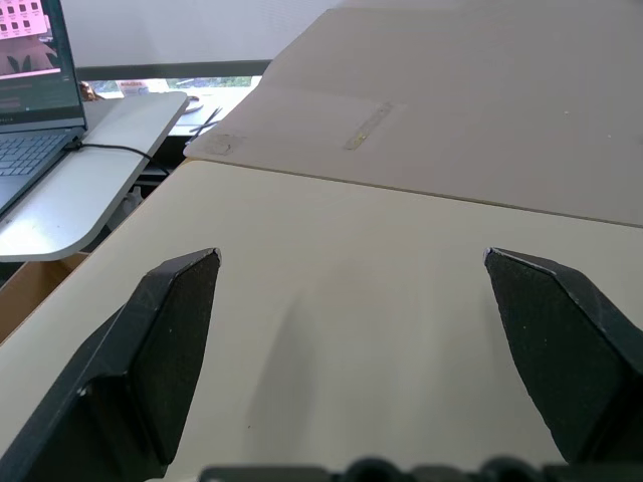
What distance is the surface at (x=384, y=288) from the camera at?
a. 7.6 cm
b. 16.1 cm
b
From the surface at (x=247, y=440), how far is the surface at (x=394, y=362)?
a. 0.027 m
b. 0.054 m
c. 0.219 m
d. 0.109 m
b
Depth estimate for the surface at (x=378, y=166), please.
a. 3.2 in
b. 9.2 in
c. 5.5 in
b
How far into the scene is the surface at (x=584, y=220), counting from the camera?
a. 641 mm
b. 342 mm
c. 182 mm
c
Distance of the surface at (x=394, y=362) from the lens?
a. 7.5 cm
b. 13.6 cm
b
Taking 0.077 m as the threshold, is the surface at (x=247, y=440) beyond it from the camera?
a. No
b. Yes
b
